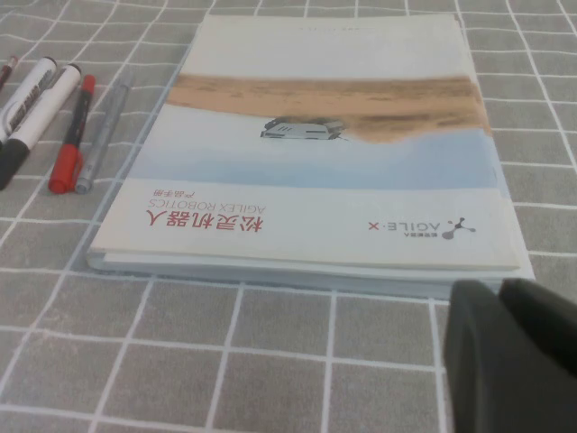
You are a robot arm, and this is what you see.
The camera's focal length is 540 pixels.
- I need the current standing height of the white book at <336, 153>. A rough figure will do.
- approximately 22 mm
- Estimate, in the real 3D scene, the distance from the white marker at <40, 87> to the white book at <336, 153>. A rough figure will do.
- approximately 247 mm
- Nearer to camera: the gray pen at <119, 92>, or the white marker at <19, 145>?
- the white marker
